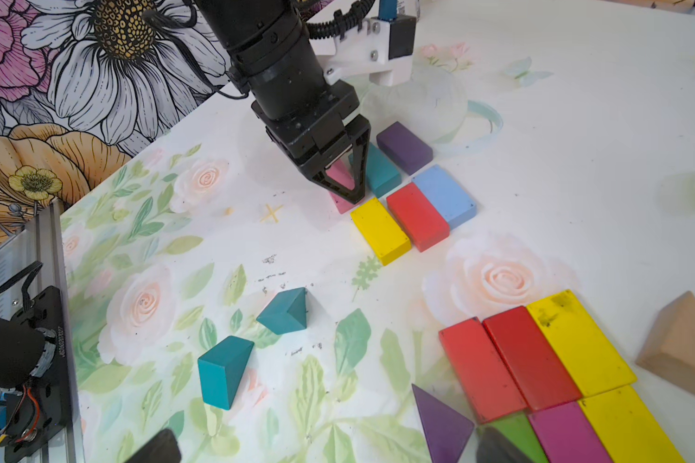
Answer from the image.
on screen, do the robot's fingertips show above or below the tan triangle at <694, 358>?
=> Below.
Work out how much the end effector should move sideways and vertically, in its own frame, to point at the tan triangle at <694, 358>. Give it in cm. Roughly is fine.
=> Right 20 cm, then down 3 cm.
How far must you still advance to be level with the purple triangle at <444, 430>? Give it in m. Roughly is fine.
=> 0.06 m.
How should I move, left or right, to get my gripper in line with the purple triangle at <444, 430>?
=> Right.
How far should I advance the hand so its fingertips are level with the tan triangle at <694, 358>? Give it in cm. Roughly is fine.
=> 7 cm.
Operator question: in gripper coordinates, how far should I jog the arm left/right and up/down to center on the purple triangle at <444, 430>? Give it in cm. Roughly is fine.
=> Right 7 cm, then down 8 cm.
